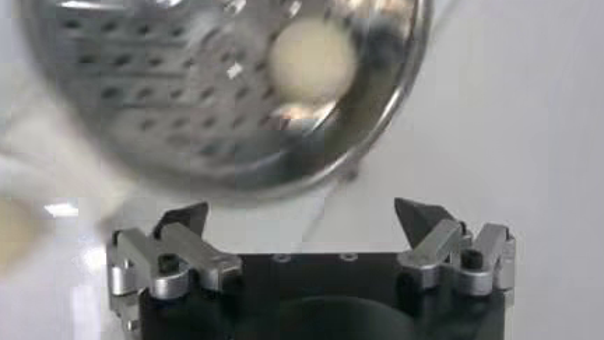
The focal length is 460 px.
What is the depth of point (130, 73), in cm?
31.9
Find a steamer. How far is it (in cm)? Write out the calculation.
Position in the image: (154, 7)
Endpoints: (21, 23), (429, 23)
Size in the image = 429 - 21 = 408 px
True size ≈ 28.6 cm
Depth = focal length × true size / size in the image = 460 × 28.6 / 408 = 32.2 cm
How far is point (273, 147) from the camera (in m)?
0.376
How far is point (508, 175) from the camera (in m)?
0.486
